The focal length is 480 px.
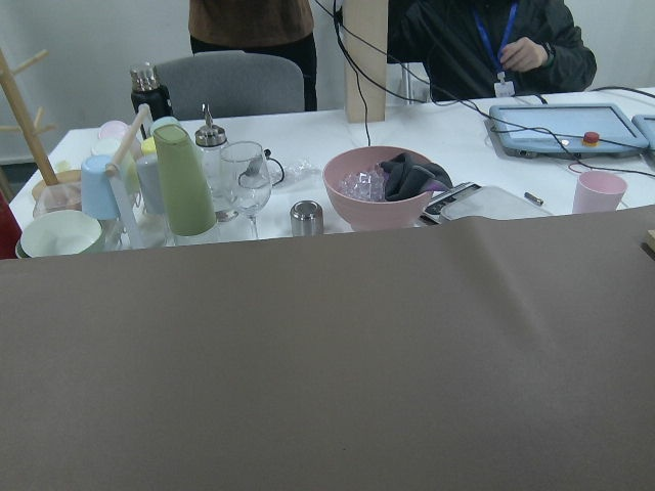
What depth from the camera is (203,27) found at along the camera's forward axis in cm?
139.7

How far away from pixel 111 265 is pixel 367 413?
398 millimetres

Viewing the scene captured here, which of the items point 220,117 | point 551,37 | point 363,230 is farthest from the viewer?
point 551,37

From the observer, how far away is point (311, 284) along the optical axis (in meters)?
0.587

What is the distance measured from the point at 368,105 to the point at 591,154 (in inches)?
20.06

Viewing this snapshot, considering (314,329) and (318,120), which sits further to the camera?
(318,120)

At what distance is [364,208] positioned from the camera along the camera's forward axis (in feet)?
2.418

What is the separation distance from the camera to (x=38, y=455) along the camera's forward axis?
0.425m

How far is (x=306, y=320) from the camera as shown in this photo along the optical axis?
54.2cm

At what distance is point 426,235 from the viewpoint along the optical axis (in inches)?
25.78

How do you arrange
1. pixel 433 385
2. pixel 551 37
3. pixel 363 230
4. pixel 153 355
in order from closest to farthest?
pixel 433 385 < pixel 153 355 < pixel 363 230 < pixel 551 37

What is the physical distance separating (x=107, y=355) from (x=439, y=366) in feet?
1.156

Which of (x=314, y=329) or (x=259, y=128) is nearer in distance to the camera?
(x=314, y=329)

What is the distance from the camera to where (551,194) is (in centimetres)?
91.2

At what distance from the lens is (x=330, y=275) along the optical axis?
0.599 meters

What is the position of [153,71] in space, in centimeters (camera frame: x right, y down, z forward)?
(-32.7, -33.1, 88.7)

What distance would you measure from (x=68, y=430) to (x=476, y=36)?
1.404m

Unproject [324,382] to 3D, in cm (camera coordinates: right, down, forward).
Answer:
(-0.3, 13.4, 47.5)

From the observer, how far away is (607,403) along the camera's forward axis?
444 millimetres

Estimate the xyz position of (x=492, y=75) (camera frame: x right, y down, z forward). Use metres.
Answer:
(0.487, -0.512, 1.406)

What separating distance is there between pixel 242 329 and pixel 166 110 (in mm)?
570

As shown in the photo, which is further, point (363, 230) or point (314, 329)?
point (363, 230)

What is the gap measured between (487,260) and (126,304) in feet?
1.482
